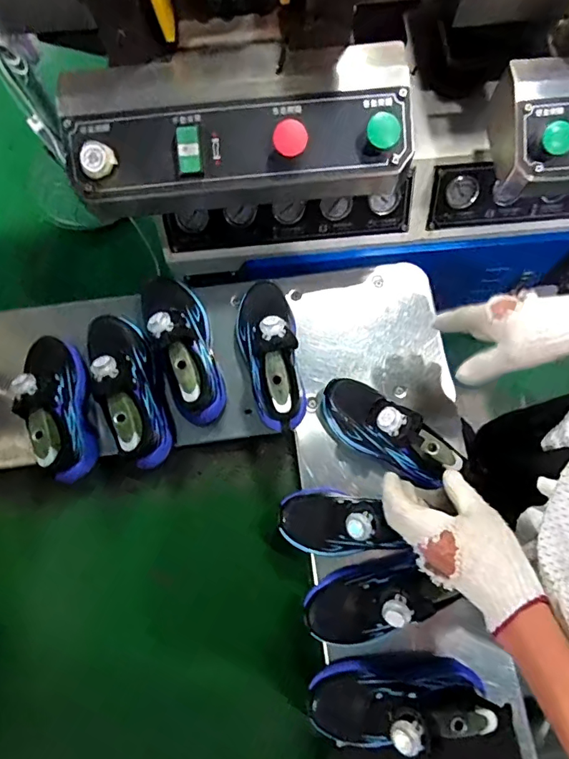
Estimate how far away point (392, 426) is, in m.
0.577
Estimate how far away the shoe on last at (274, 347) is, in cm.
64.6
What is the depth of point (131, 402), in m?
0.579
